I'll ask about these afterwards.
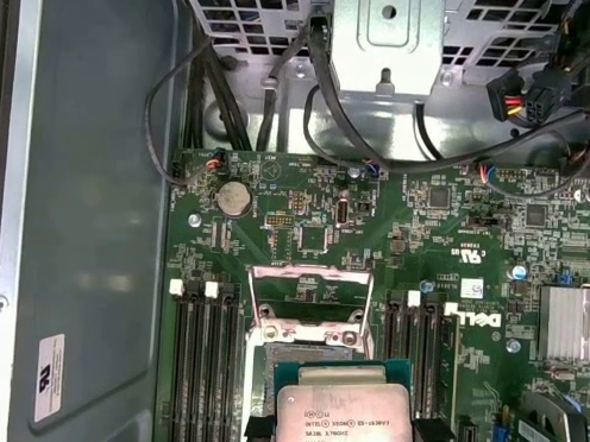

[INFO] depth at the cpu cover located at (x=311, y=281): 28.1 cm.
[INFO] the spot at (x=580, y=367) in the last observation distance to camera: 26.4 cm.
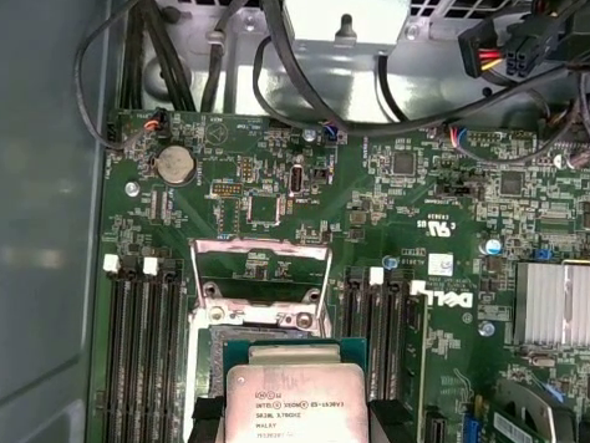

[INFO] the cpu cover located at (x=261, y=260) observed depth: 26.5 cm.
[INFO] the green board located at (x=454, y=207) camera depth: 27.0 cm.
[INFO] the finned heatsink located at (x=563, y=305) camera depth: 25.7 cm.
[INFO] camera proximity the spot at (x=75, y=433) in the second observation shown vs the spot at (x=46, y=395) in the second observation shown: The spot at (x=46, y=395) in the second observation shown.
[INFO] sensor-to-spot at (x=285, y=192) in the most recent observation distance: 26.7 cm.
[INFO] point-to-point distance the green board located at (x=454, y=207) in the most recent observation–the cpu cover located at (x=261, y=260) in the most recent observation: 10.8 cm.
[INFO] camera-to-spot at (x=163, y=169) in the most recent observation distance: 26.1 cm.
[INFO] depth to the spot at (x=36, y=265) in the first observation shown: 16.5 cm.
